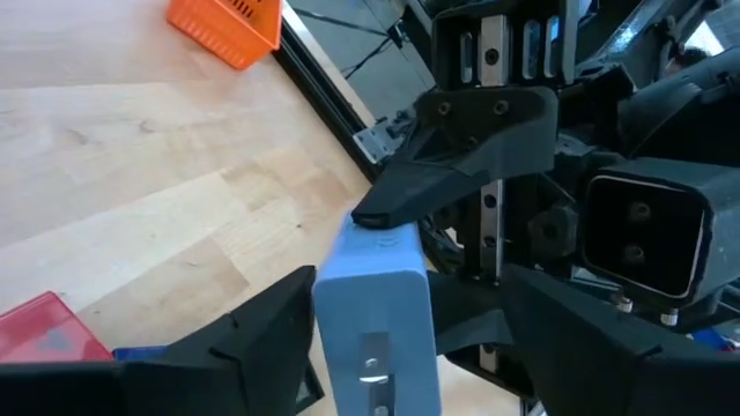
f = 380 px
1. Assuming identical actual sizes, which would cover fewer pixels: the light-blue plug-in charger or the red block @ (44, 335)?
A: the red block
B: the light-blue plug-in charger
A
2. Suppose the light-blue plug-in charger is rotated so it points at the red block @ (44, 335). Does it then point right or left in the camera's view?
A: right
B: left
B
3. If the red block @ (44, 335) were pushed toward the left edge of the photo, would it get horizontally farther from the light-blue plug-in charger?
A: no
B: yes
B
